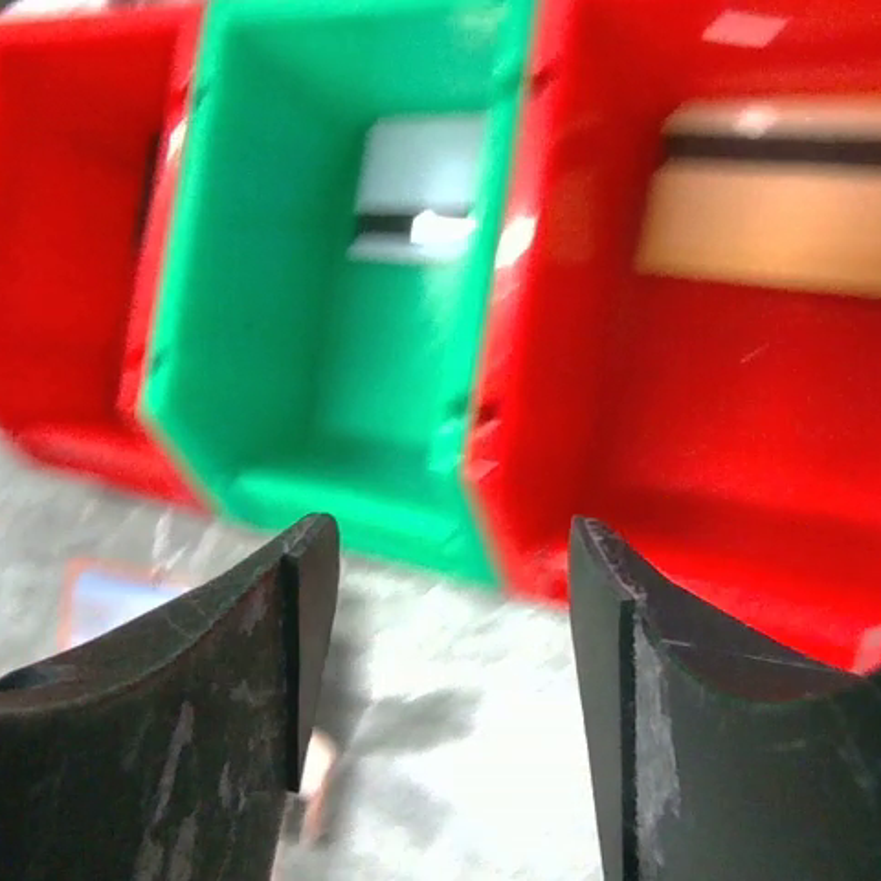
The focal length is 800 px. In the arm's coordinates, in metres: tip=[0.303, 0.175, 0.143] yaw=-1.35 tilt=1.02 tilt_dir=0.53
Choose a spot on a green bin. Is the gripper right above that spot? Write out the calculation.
Green bin: pixel (320, 329)
Where the gripper would land: (641, 519)
Gap right in the picture ≈ -0.129 m
Gap up in the picture ≈ 0.075 m
Picture right, in the arm's axes = (cos(yaw), sin(yaw)) = (cos(-1.35), sin(-1.35)) = (0.219, -0.976)
Picture up, in the arm's axes = (-sin(yaw), cos(yaw)) = (0.976, 0.219)
Move = gap right × picture right + gap up × picture up = -0.129 × (0.219, -0.976) + 0.075 × (0.976, 0.219) = (0.045, 0.142) m
Goal = tip + move = (0.303, 0.175) + (0.045, 0.142) = (0.348, 0.317) m
Distance to move = √(0.045² + 0.142²) = 0.149 m
Lined up (within 0.02 m)? 0.149 ≥ 0.02, so no
